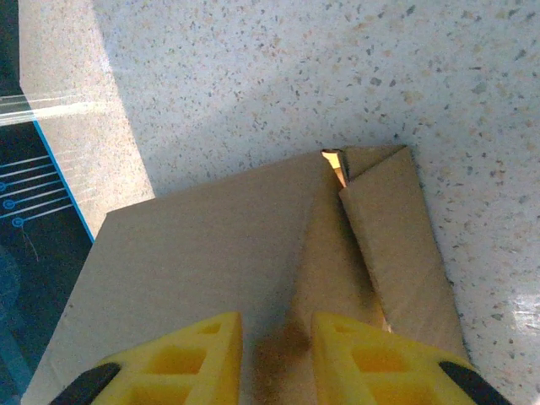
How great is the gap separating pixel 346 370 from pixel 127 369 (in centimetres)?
4.1

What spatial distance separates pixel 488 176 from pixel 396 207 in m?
0.036

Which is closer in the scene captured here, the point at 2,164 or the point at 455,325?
the point at 455,325

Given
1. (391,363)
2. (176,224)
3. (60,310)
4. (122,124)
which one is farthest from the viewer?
(60,310)

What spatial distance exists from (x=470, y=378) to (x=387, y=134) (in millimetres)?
110

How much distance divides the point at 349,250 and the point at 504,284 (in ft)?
0.238

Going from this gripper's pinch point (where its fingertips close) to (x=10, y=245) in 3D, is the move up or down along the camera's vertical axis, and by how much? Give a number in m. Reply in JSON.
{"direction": "down", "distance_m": 0.037}

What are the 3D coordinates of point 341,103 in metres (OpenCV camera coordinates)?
(0.033, -0.049, 0.157)

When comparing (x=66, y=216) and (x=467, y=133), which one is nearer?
(x=467, y=133)

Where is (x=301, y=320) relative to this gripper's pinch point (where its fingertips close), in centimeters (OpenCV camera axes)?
(0.8, -0.1, 0.5)

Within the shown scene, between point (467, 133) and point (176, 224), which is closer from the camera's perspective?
point (467, 133)

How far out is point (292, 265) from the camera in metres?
0.104

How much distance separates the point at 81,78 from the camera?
1.247 feet

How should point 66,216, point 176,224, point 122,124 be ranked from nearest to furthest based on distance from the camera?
point 176,224 < point 122,124 < point 66,216

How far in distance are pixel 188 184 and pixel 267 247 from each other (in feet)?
0.619

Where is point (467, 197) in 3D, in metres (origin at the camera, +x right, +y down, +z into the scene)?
(0.079, -0.003, 0.132)

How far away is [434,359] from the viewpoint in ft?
0.209

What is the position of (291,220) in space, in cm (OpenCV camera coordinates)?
(0.7, 0.5, 11.4)

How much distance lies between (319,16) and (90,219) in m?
0.559

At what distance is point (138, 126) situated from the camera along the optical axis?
0.317m

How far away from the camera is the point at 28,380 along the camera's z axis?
563 millimetres

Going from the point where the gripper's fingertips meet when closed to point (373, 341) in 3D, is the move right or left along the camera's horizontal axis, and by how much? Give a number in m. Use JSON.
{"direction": "right", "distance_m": 0.021}

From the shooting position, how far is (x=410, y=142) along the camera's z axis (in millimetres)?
141

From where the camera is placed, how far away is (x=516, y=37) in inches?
4.14

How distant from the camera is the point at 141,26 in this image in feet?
0.836

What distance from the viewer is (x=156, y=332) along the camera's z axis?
143 mm

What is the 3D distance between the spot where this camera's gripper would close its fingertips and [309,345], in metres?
0.014
